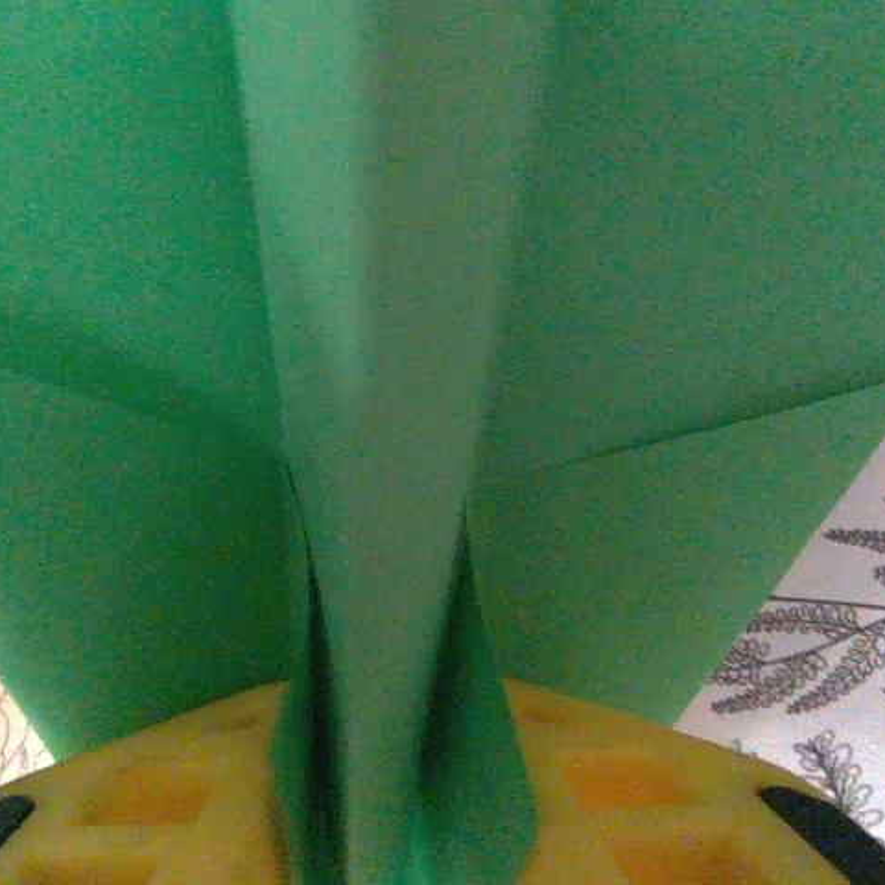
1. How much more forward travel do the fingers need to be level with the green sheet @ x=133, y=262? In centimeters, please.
1.5 centimeters.
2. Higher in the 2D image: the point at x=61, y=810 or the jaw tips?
The jaw tips.
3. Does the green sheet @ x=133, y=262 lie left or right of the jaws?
Left.
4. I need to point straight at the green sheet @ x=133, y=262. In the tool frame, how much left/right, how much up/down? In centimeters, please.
Left: 3.0 centimeters, up: 5.5 centimeters.
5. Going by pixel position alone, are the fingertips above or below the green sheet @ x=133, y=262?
Below.
